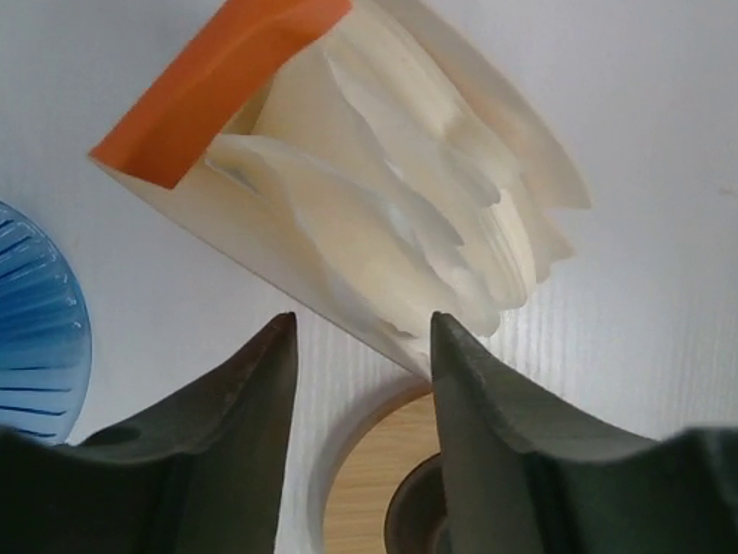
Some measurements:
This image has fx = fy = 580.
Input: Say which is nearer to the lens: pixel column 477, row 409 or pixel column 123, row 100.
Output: Pixel column 477, row 409.
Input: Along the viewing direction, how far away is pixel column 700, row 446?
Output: About 35 mm.
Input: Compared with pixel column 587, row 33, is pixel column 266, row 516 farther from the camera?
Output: No.
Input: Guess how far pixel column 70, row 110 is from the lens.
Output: About 207 mm.
